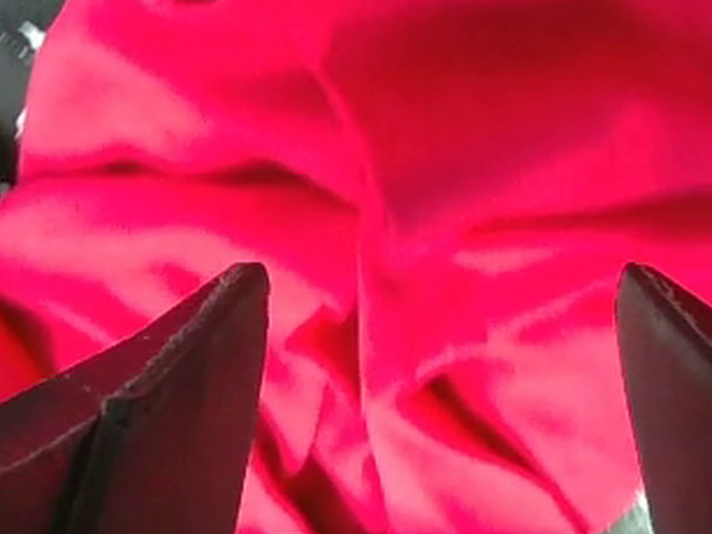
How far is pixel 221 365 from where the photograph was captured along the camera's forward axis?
0.124 meters

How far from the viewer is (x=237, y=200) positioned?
0.181 m

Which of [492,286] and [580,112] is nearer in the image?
[580,112]

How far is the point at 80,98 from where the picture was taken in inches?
7.07

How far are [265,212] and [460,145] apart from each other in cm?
4.6

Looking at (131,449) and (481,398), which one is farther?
(481,398)

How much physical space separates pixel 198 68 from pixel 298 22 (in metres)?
0.023

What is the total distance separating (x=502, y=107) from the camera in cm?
14.7

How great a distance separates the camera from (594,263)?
15.9 cm

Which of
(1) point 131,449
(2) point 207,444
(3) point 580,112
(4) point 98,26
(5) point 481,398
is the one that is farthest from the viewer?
(5) point 481,398

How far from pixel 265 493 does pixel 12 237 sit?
3.24 inches

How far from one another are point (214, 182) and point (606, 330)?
0.271 ft

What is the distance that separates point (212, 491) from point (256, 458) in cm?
10.4

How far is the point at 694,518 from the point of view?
0.106 metres

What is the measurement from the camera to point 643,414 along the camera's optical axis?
13.3 centimetres

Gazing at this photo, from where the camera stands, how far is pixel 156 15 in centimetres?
16.0

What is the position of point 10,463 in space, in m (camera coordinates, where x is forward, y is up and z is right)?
(0.077, -0.015, -0.027)

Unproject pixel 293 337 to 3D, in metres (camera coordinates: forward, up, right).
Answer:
(0.195, -0.014, -0.013)

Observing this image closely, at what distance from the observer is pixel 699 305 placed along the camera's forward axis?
0.122 metres

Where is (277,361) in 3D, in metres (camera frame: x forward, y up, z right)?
(0.208, -0.020, -0.017)

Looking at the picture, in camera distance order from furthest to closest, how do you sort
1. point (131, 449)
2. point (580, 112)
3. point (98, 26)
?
point (98, 26)
point (580, 112)
point (131, 449)

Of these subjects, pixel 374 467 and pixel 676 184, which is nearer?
pixel 676 184

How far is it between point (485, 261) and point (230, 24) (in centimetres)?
6.1
